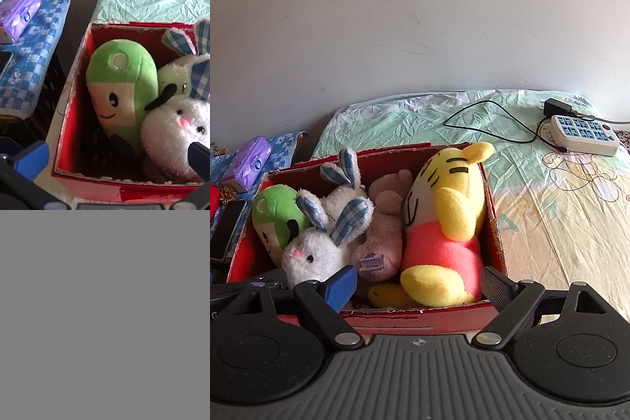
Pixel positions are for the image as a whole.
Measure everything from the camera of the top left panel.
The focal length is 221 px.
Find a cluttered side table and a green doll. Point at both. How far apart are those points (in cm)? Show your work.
Cluttered side table: pixel (32, 47), depth ~ 46.4 cm
Green doll: pixel (123, 82), depth ~ 20.4 cm
Difference in the image plane ~ 22.4 cm
Depth difference = 46.4 - 20.4 = 26.0 cm
Distance = sqrt(difference in the image plane**2 + depth difference**2) = sqrt(22.4**2 + 26.0**2) = 34.3 cm
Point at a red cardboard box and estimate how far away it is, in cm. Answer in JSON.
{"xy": [70, 100], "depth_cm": 20.4}
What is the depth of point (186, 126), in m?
0.177
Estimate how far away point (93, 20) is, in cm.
49.2
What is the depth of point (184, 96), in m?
0.201
